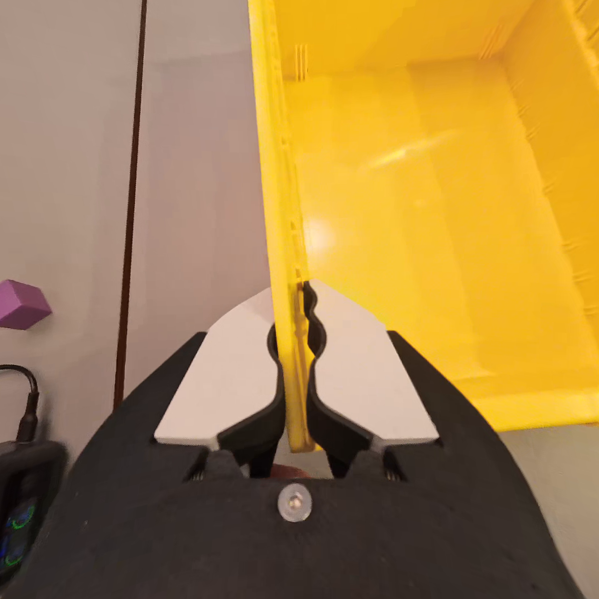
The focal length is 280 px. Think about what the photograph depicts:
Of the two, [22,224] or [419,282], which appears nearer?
[419,282]

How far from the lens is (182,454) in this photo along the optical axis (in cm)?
5.9

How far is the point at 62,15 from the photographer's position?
11.26 inches

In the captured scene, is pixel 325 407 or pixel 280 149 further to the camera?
pixel 280 149

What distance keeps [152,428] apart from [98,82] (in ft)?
1.125

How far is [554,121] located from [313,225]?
180mm

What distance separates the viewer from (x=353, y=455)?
0.067 m

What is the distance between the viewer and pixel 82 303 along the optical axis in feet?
0.711

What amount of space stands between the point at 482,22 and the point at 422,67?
43mm

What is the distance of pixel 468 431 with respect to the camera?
64 mm

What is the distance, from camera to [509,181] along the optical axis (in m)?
0.216

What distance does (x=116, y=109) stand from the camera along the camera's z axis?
258 mm

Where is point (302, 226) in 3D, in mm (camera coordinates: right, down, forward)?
(2, -53, 210)

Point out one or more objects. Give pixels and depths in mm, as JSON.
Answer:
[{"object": "matte purple cube", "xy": [13, 304], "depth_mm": 192}, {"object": "pale table", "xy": [52, 116], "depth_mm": 258}, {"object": "yellow drawer", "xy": [452, 196], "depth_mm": 215}]

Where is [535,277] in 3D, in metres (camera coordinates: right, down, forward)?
(0.165, -0.015, 0.199)

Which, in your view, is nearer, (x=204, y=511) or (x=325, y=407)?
(x=204, y=511)

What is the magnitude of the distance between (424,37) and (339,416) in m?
0.288

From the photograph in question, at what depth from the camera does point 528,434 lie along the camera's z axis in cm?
17.7
